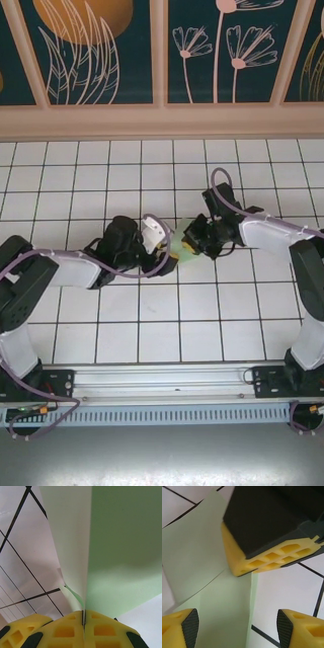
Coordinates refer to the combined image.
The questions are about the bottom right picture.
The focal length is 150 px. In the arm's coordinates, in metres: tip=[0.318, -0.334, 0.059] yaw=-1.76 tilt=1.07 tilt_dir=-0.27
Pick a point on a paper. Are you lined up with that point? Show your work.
Paper: pixel (191, 549)
Going straight down, the gripper lands at: (228, 630)
Gap right in the picture ≈ -0.047 m
Gap up in the picture ≈ 0.085 m
Picture right, in the arm's axes = (cos(yaw), sin(yaw)) = (cos(-1.76), sin(-1.76)) = (-0.188, -0.982)
Picture up, in the arm's axes = (-sin(yaw), cos(yaw)) = (0.982, -0.188)
Move = gap right · picture right + gap up · picture up = -0.047 · (-0.188, -0.982) + 0.085 · (0.982, -0.188) = (0.092, 0.030) m
New position = tip + move = (0.318, -0.334) + (0.092, 0.030) = (0.410, -0.304) m
Distance to move = √(0.092² + 0.030²) = 0.097 m
Lined up (within 0.02 m)? 0.097 ≥ 0.02, so no
